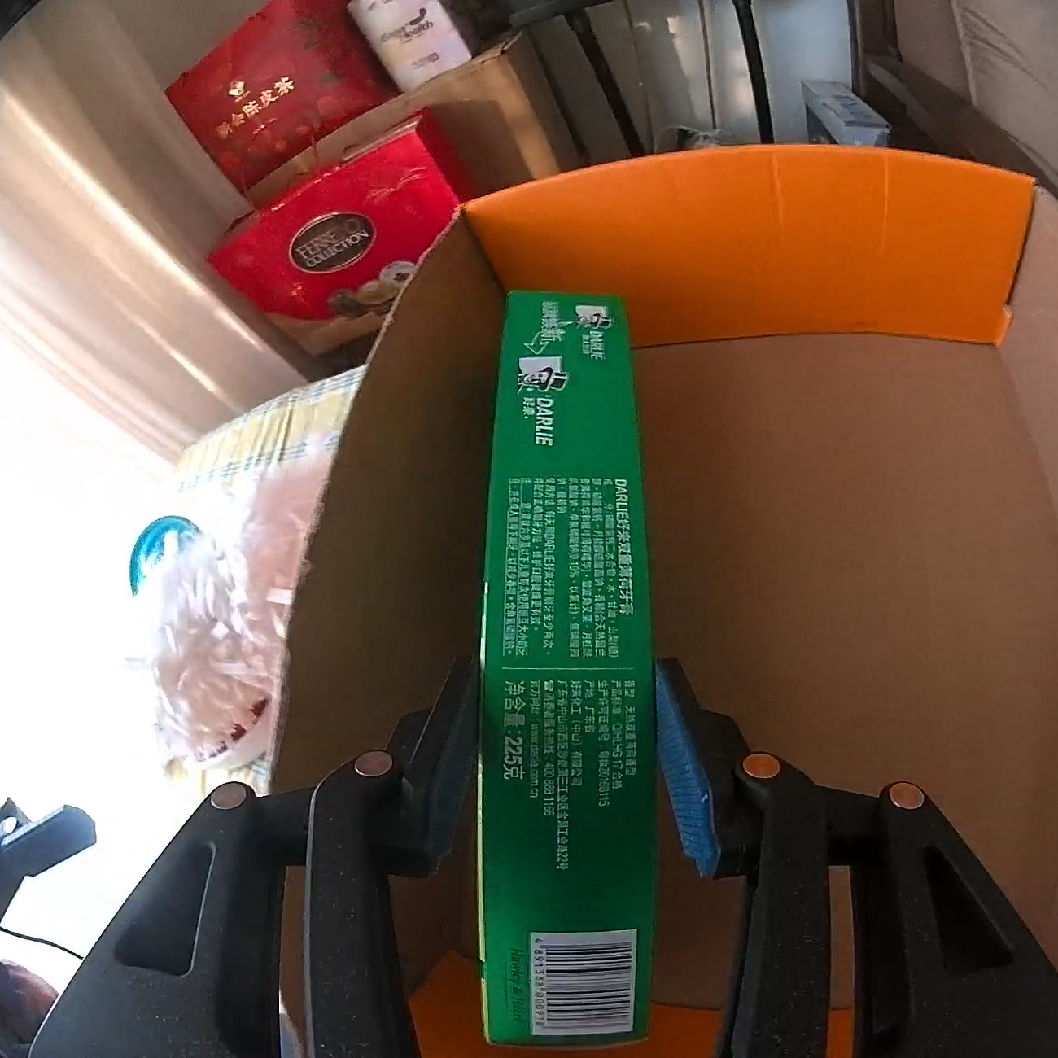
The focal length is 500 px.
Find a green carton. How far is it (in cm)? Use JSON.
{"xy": [566, 773], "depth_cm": 10.9}
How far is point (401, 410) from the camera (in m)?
0.148
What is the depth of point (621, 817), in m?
0.106
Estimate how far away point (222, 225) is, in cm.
45.0
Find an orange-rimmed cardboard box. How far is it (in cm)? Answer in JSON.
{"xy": [937, 490], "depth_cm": 15.2}
